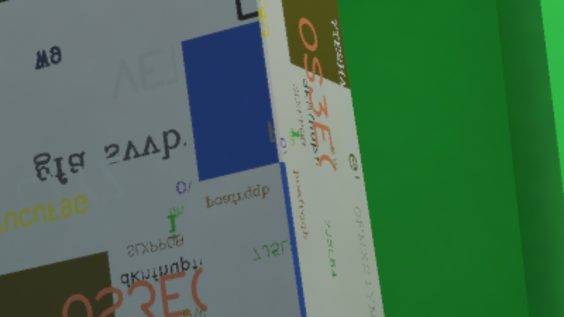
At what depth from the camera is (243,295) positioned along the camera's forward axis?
19.72 inches

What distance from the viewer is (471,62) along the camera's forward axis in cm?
76.1

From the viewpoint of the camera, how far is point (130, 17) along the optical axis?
0.528 meters

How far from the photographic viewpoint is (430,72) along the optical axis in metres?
0.760

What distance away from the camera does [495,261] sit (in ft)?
2.344
